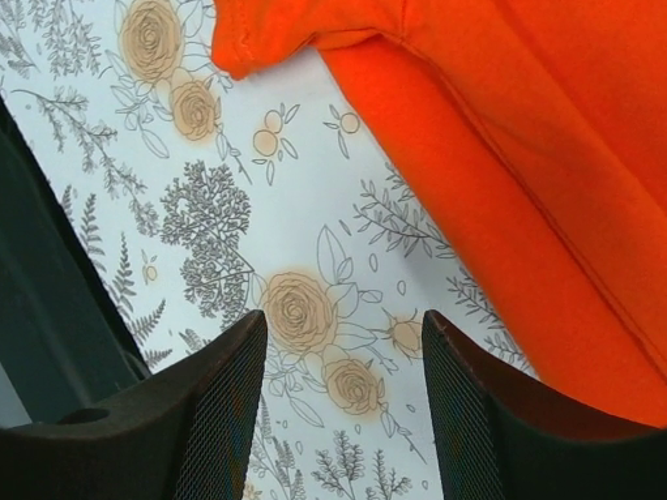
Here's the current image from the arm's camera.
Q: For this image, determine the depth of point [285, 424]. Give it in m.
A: 0.252 metres
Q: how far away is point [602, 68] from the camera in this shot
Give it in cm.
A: 15.8 centimetres
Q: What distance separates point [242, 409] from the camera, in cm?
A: 11.3 centimetres
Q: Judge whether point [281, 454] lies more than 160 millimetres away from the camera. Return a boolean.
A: true
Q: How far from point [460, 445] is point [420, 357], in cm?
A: 11.5 centimetres
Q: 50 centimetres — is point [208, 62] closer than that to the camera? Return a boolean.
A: true
